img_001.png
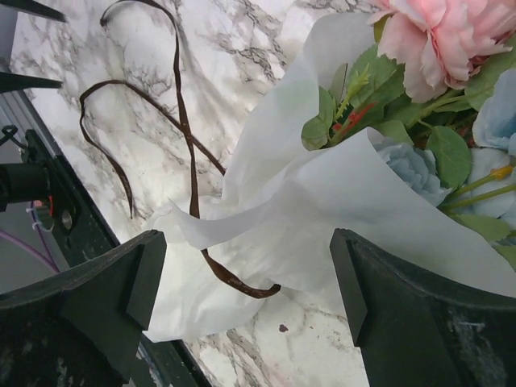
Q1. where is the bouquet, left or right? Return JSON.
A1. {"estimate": "right"}

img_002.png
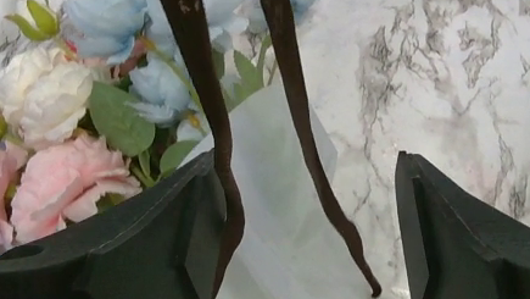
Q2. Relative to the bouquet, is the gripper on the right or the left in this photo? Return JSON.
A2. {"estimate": "right"}

